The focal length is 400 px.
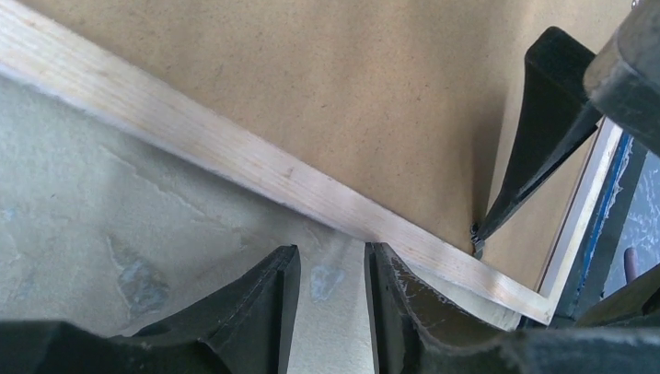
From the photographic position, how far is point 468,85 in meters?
0.180

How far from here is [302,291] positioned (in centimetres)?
16.0

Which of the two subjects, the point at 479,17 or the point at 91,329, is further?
the point at 479,17

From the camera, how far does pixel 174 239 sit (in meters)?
0.128

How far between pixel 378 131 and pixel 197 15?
2.96 inches

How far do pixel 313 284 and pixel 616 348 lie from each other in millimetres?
137

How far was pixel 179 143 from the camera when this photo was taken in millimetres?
106

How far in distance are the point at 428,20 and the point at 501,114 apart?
0.068 metres

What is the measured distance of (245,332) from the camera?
7.9 centimetres

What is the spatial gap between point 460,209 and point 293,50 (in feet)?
0.372

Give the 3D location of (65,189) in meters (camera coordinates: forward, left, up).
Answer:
(0.110, 0.071, -0.001)

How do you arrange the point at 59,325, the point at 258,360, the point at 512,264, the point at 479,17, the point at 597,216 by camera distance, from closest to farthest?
1. the point at 59,325
2. the point at 258,360
3. the point at 479,17
4. the point at 512,264
5. the point at 597,216

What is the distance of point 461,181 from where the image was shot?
18.9 cm

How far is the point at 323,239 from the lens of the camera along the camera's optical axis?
16.0 cm

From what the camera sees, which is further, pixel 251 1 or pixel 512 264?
pixel 512 264

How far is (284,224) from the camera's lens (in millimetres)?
149

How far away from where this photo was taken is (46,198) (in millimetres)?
108

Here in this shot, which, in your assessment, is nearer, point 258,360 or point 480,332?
point 480,332

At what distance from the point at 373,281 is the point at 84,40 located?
4.12 inches

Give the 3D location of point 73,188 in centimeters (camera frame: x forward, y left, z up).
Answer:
(11.1, 6.9, 0.0)

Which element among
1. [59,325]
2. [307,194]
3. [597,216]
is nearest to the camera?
[59,325]

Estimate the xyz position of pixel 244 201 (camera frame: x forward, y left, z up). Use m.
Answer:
(0.139, 0.029, -0.005)

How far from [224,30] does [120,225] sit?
0.064 m
